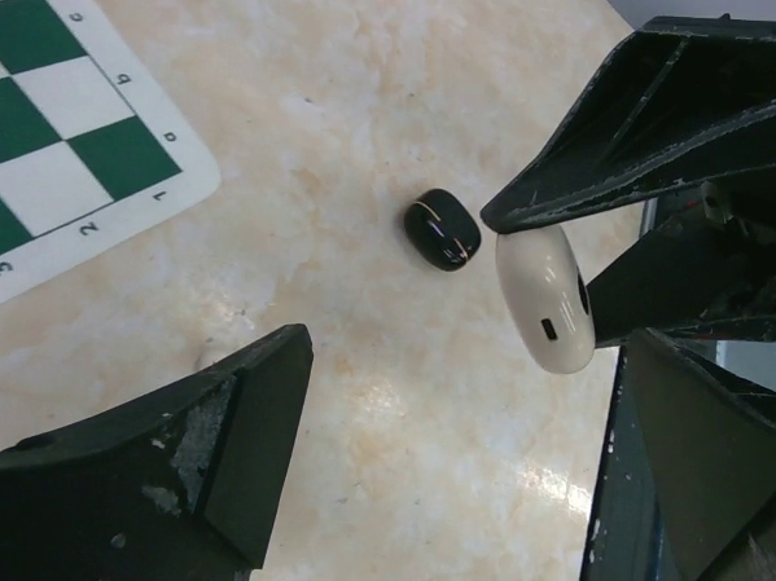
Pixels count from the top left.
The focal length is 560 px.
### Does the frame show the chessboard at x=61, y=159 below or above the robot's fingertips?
above

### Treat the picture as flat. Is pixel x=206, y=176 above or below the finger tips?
above

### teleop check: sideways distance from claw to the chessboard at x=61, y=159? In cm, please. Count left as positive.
19

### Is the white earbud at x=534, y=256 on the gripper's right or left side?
right

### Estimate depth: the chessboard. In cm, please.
26

